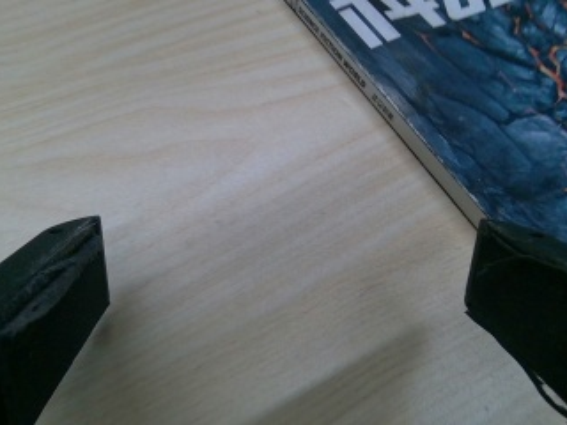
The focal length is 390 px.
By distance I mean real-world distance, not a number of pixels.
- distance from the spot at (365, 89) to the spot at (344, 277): 7.4 cm
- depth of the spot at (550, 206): 13.2 cm
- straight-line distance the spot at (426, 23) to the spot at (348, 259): 11.1 cm
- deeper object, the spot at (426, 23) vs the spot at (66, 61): the spot at (426, 23)
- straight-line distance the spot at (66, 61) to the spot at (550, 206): 17.5 cm
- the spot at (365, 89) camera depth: 14.7 cm
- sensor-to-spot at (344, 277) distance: 11.5 cm
